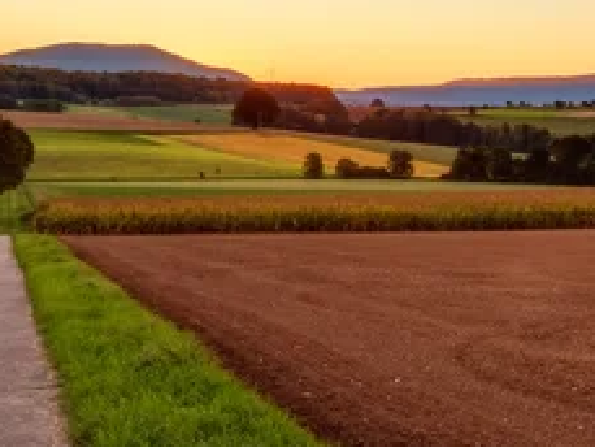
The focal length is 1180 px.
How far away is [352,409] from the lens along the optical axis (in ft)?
46.5

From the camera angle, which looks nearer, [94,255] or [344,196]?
[94,255]

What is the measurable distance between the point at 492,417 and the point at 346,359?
4737 mm

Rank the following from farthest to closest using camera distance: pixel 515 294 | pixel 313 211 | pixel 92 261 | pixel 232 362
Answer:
1. pixel 313 211
2. pixel 92 261
3. pixel 515 294
4. pixel 232 362

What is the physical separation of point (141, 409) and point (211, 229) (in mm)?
54392

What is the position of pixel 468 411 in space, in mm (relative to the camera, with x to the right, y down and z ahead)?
(2037, 2227, 14025)

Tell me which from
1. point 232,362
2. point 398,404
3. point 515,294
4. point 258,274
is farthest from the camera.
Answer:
point 258,274

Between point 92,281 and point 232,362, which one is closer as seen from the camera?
point 232,362

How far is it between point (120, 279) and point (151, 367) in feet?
67.7

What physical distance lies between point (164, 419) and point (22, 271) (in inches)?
1156

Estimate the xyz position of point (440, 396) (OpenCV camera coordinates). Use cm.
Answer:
(183, 220, 1511)

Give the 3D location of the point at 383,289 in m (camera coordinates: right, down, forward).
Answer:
(2.28, 1.74, 31.19)

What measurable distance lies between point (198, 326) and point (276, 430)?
1135 cm

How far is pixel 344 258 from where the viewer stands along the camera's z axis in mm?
43968

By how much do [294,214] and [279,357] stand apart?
4847 cm

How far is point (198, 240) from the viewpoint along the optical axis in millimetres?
59245

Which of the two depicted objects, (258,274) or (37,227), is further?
(37,227)

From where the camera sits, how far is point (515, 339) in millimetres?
20903

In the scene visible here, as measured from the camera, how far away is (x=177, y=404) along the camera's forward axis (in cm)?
1318

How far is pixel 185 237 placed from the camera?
6186 centimetres

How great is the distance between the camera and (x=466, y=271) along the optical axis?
3693 centimetres

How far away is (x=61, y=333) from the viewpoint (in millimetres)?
20313

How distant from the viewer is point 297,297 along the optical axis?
29417 millimetres
